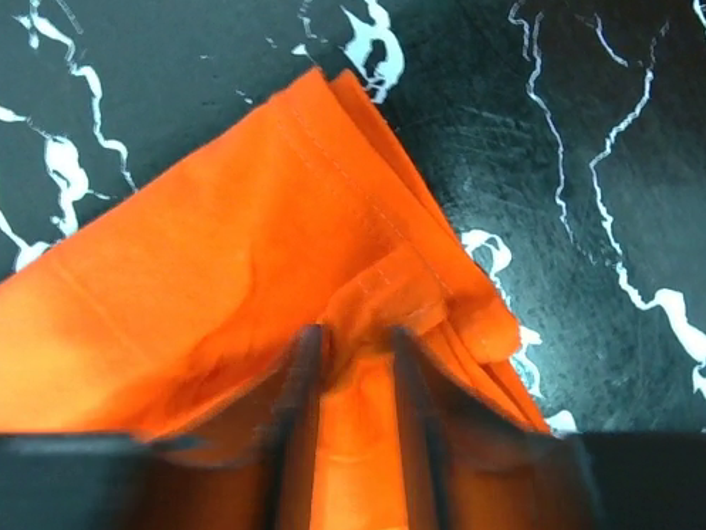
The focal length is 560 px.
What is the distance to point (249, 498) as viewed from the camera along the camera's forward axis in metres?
0.059

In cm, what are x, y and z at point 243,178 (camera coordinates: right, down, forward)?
(-3.1, -2.4, 15.7)

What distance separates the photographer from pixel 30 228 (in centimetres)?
18.5

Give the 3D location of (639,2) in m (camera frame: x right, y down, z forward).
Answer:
(0.085, -0.078, 0.163)

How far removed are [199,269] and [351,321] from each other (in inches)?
1.88

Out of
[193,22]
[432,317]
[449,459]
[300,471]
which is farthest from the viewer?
[193,22]

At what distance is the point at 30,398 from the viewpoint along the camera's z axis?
171 mm

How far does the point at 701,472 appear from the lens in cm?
3.2

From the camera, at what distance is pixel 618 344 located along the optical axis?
0.180 metres

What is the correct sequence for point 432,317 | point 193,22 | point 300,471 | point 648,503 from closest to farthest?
point 648,503 < point 300,471 < point 432,317 < point 193,22

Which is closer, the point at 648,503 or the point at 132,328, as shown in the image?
the point at 648,503

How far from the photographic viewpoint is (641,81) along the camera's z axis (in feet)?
0.545

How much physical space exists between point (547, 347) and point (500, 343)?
0.032 meters

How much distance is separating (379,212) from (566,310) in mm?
73

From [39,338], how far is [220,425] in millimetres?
113

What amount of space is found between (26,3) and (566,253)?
0.187 m

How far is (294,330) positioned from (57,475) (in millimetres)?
130

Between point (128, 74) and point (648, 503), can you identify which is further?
point (128, 74)

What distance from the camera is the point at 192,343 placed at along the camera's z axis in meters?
0.165

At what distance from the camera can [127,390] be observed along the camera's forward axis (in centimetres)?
16.8

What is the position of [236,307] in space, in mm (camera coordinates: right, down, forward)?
(-34, 12, 162)

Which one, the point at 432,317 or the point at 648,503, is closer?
the point at 648,503

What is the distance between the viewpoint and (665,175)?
17.0cm
